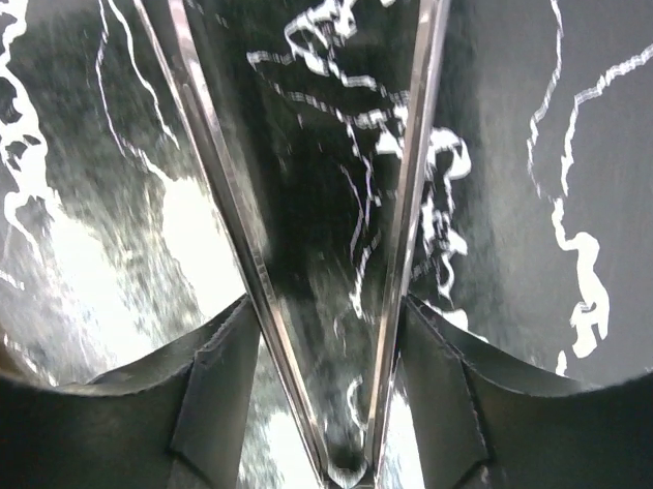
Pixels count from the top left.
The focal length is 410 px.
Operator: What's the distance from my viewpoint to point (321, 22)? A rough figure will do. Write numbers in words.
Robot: twelve centimetres
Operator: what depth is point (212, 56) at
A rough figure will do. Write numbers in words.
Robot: twelve centimetres
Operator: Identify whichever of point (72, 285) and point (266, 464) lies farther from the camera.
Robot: point (266, 464)
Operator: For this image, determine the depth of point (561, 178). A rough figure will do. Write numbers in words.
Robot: thirteen centimetres
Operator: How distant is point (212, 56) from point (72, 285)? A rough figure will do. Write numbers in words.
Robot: ten centimetres
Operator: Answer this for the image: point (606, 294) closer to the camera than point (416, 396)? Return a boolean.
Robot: false
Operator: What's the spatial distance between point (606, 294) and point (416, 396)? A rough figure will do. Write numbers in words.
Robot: nine centimetres
